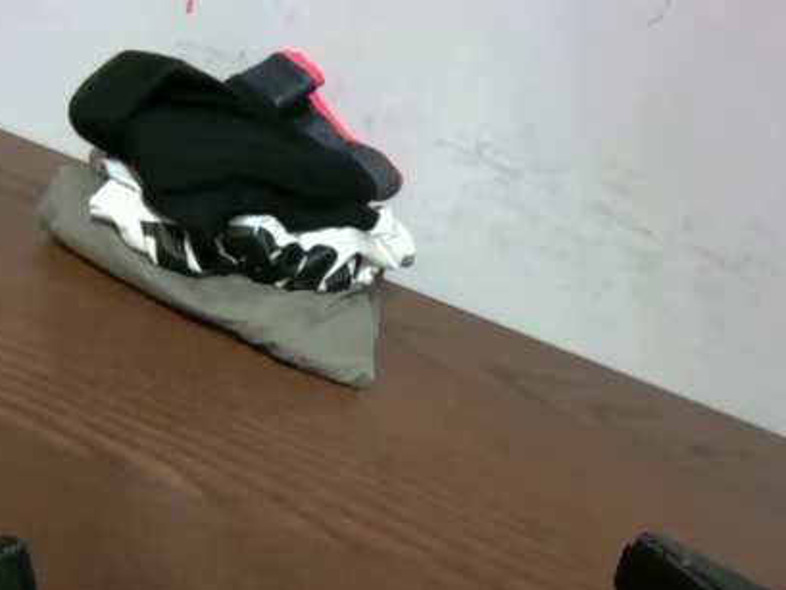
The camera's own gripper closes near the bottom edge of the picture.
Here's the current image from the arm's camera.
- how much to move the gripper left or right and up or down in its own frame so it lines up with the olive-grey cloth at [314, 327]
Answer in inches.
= left 0.4; down 4.2
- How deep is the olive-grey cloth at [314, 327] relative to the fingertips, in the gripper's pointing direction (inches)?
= 12.8
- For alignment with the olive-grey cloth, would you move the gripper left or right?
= left
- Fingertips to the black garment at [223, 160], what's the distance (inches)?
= 14.3
